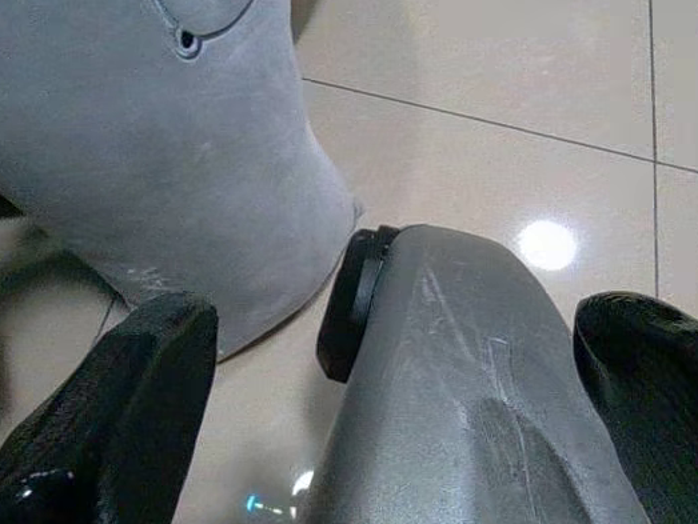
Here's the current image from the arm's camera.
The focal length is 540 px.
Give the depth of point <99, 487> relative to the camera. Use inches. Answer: 2.4 inches.
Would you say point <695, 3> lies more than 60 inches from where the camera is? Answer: No.
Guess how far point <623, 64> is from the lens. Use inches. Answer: 28.4 inches.
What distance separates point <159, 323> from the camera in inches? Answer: 3.3 inches.
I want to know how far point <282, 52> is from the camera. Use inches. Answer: 13.4 inches.
